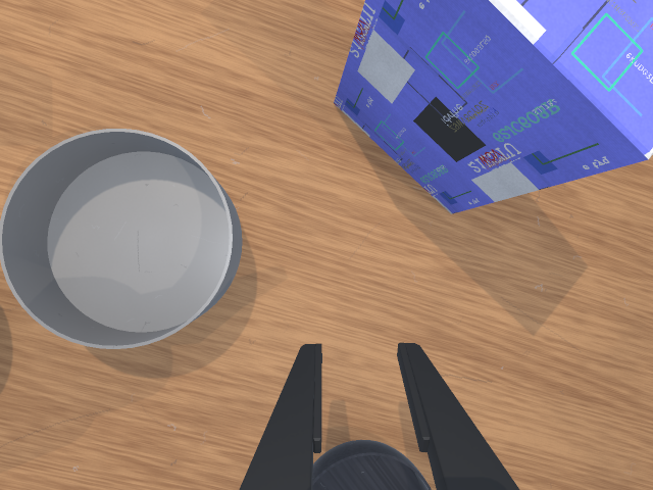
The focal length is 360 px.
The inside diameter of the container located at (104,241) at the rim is 7.8 cm.
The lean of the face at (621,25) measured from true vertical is 90°.
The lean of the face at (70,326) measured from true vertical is 0°.
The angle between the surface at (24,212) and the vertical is 0°.
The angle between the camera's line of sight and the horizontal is 83°.
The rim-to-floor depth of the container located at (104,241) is 2.4 cm.
